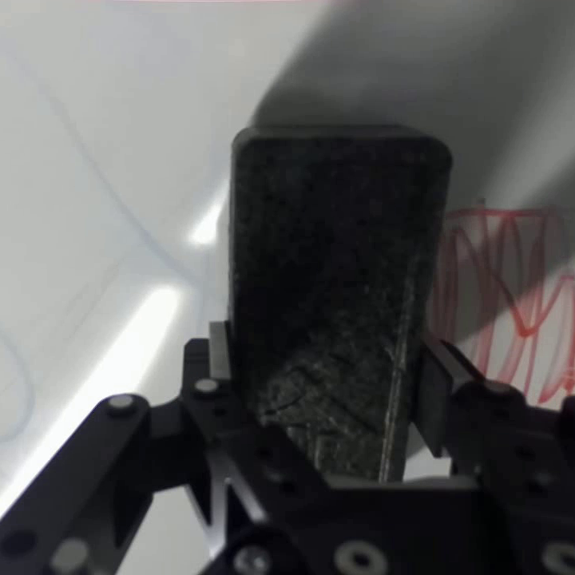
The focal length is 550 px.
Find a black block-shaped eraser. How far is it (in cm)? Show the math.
Position in the image: (335, 263)
Edges: (229, 285), (425, 308)
Span in pixels = sqrt((425 - 229)^2 + (308 - 285)^2) = 197 px
Actual span ≈ 5.0 cm
Depth = focal length * actual span / span in pixels = 550 * 5.0 / 197 = 14.0 cm
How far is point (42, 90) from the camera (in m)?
0.16
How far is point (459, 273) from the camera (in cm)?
16.4
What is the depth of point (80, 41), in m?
0.16
